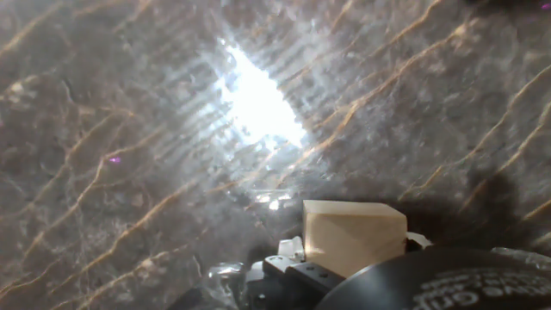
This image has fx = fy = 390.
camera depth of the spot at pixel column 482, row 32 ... 25.7 cm
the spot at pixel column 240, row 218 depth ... 26.3 cm
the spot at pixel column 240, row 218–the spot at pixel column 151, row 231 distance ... 6.1 cm
